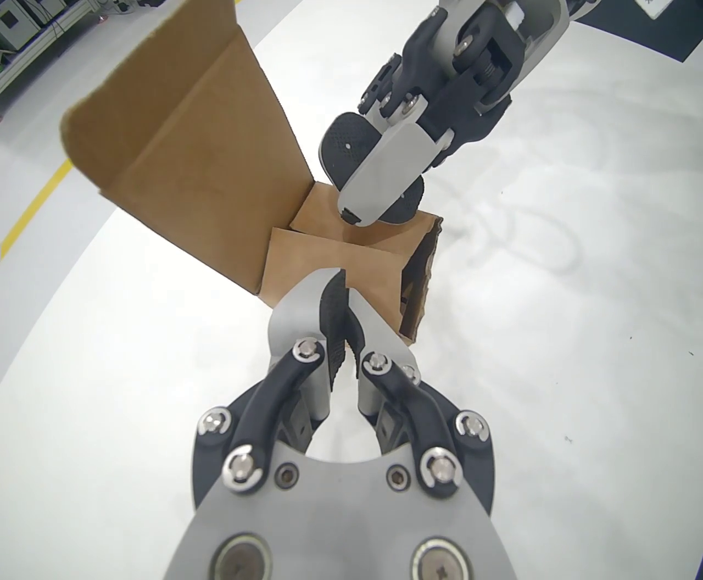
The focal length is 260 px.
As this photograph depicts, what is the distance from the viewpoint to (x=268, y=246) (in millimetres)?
142

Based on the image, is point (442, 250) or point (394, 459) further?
point (442, 250)

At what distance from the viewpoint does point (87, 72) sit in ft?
4.823

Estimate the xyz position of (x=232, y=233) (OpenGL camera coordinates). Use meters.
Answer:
(-0.051, 0.028, -0.121)

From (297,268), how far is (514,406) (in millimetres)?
182

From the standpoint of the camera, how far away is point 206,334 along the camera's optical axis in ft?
0.741

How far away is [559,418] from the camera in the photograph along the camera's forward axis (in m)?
0.179

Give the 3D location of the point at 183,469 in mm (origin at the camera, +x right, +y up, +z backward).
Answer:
(-125, -138, -196)

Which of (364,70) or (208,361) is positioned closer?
(208,361)

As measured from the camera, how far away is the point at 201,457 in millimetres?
65

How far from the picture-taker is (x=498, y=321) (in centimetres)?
20.4

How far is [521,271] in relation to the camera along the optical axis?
21.4 centimetres

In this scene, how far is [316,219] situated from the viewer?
0.167 meters

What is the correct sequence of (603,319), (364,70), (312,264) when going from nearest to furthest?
(312,264) < (603,319) < (364,70)

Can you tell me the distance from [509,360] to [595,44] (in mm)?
425

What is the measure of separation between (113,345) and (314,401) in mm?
249

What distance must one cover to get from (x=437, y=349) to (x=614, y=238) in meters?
0.187

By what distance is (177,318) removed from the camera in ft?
0.763

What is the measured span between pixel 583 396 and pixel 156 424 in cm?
33.3

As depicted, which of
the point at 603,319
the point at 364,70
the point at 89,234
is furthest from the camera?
the point at 89,234

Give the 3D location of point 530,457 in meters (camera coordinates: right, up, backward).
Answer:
(0.131, -0.116, -0.174)
